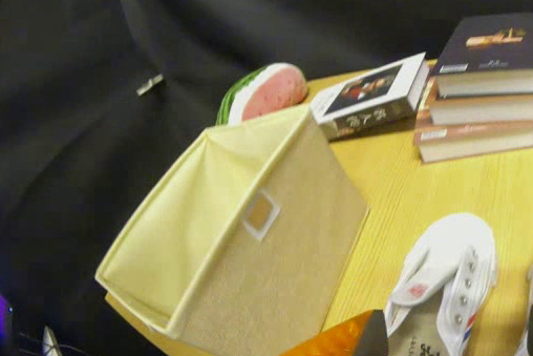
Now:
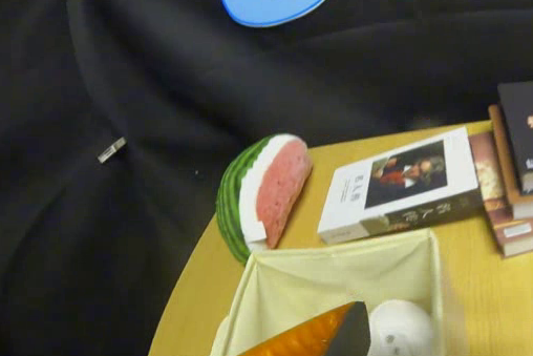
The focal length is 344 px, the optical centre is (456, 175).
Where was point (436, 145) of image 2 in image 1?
[396, 67]
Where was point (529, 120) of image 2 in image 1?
[468, 40]
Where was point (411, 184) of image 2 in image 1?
[362, 96]
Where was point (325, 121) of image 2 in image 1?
[330, 57]
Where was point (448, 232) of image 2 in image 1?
[385, 140]
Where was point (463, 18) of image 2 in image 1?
out of view
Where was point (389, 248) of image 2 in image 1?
[282, 121]
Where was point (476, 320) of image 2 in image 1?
[373, 214]
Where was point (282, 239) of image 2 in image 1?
hidden
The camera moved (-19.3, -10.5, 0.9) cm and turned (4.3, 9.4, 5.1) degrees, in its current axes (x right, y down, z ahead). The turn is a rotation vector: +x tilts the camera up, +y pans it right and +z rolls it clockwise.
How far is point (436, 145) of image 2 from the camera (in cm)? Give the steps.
Match in image 1: (396, 67)
Lens distortion: too large to triangulate
Depth by eye: about 58.3 cm
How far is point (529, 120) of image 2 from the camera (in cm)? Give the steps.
Match in image 1: (468, 40)
Lens distortion: too large to triangulate
Depth by eye: about 51.1 cm
